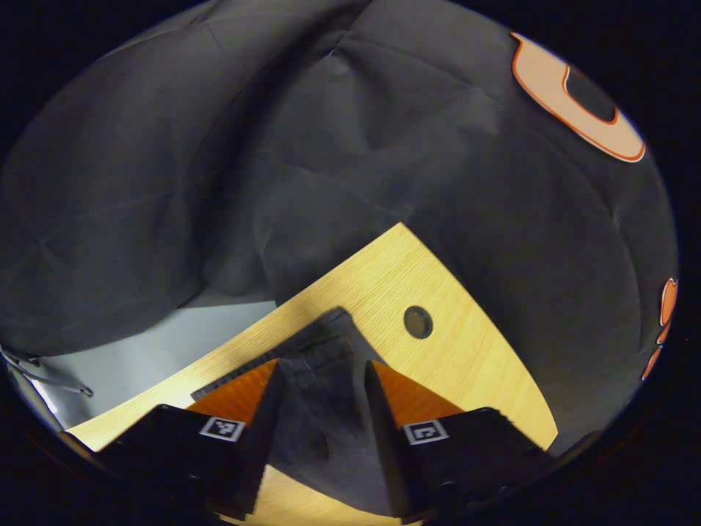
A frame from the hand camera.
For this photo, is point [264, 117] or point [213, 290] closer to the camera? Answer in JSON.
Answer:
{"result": "point [264, 117]"}
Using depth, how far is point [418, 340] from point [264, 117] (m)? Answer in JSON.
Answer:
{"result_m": 0.499}
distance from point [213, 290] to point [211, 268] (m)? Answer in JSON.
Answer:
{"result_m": 0.184}
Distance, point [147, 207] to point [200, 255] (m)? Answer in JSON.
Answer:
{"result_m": 0.276}
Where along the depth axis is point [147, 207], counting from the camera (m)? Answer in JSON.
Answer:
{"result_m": 0.317}
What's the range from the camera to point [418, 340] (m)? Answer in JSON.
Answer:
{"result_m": 0.323}
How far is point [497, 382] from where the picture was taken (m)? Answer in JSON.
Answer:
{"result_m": 0.335}
